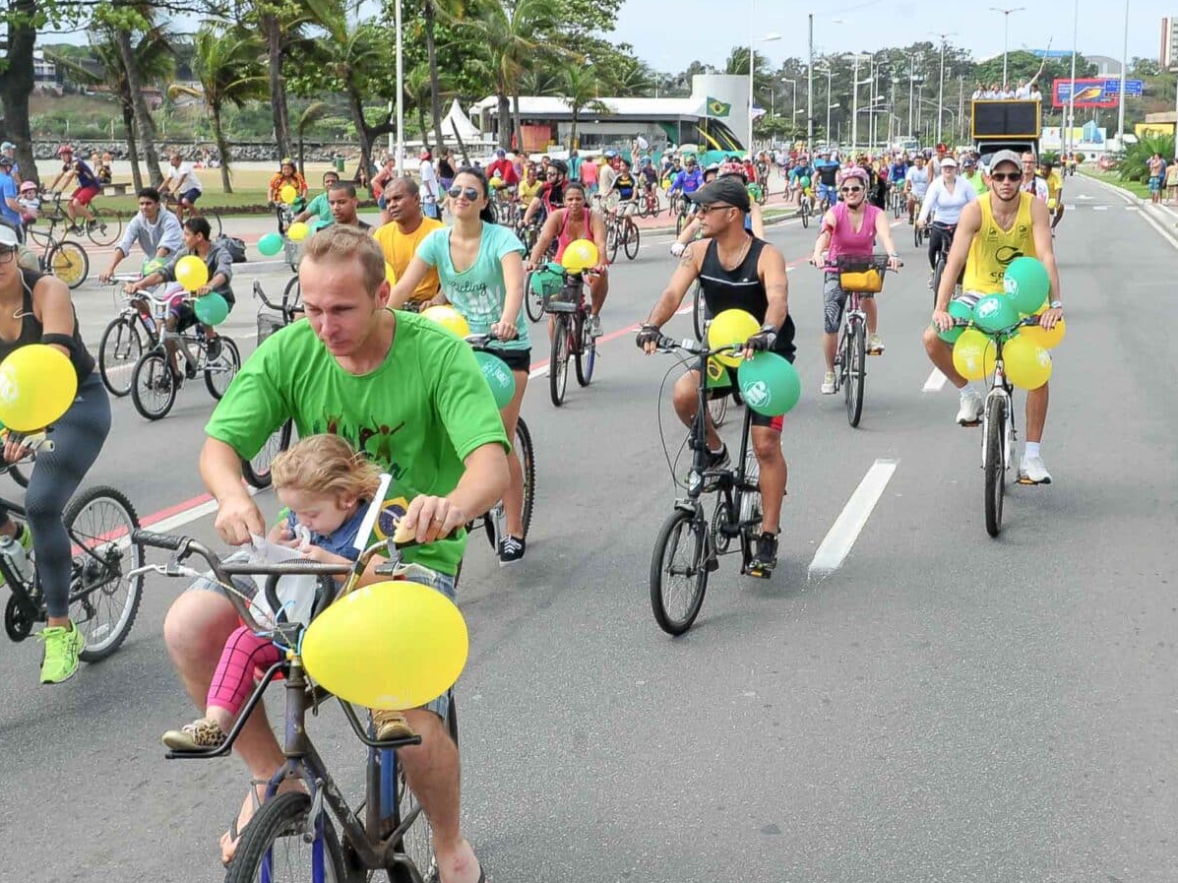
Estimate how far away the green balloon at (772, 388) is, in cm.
757.0
